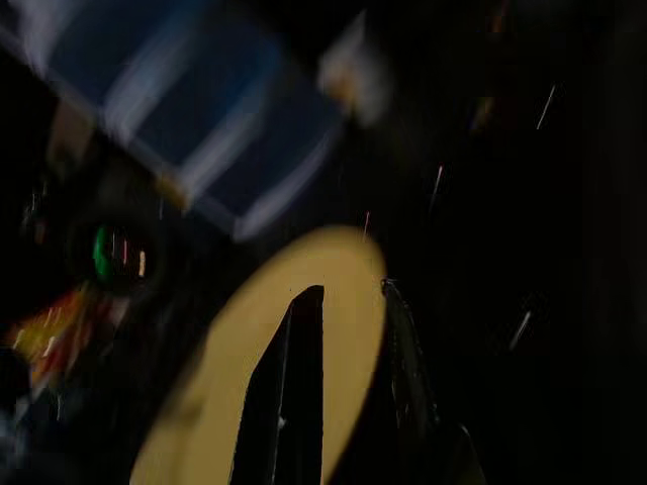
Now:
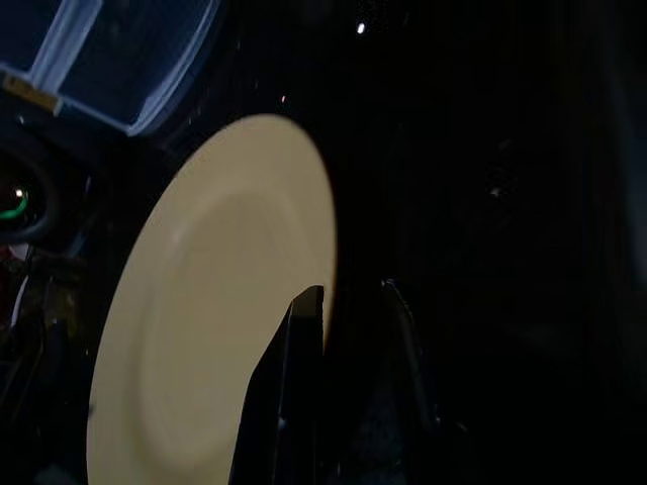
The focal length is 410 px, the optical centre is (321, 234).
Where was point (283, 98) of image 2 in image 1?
[367, 214]
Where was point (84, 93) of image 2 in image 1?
[212, 188]
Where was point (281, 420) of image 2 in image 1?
on the gripper
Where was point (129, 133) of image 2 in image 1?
[237, 225]
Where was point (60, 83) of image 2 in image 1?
[198, 178]
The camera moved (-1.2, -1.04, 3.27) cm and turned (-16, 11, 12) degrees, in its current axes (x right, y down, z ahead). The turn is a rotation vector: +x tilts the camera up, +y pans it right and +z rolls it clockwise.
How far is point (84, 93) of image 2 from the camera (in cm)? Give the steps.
Match in image 1: (212, 188)
Lens distortion: small
With the camera's turn undone = (212, 188) rotated by (16, -11, -12) degrees = (89, 94)
Parallax in x = 89 − 84 = 5 px, too small to triangulate
Depth by eye ≈ 43.2 cm
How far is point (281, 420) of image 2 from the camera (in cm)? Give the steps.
Match in image 1: it moves with the camera, so can't triangulate
Depth by eye ≈ 6.7 cm
